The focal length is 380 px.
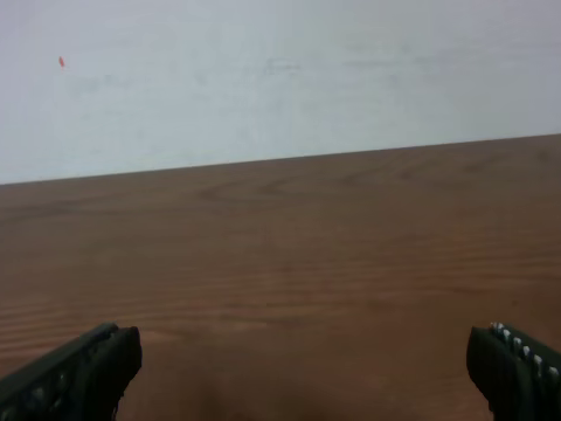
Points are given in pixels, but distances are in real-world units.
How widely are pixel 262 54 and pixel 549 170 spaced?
46.2 cm

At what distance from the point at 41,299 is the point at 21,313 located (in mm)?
19

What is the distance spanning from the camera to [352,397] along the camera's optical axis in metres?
0.260

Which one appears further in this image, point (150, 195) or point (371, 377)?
point (150, 195)

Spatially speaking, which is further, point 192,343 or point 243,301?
point 243,301

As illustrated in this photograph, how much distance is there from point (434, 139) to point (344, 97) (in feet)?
0.613

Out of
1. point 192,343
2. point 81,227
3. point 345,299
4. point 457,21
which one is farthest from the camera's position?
point 457,21

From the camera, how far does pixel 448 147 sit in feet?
2.090

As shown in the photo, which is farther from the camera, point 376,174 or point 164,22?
point 376,174

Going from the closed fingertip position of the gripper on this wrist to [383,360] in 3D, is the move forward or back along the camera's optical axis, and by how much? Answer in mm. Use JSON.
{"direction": "forward", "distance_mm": 188}

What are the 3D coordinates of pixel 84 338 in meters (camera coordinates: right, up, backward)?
(-0.042, -0.028, -0.085)

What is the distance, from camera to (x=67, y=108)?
0.539 m

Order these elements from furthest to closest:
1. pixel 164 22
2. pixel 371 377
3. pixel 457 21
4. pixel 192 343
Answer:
pixel 457 21, pixel 164 22, pixel 192 343, pixel 371 377

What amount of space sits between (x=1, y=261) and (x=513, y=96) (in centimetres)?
77.3

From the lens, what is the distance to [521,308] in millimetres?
318

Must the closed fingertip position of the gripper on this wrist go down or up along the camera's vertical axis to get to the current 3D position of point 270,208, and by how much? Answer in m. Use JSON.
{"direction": "up", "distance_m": 0.036}

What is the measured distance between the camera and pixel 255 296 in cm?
35.2

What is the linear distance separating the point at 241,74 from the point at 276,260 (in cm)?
29.2

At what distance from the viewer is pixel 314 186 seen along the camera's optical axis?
0.532 m

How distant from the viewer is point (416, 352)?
28.7cm

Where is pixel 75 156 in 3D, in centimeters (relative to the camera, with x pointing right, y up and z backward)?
(-29.8, 7.9, -57.3)

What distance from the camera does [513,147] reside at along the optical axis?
626mm

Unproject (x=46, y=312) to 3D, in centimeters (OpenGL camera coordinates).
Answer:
(-20.7, -9.1, -34.9)

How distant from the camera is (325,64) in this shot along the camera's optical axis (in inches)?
21.81

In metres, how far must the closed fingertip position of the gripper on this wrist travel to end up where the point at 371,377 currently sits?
0.207

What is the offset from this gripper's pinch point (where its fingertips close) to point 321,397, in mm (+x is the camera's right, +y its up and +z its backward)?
(23, -96, -167)

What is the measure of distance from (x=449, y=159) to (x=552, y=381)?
58.1cm
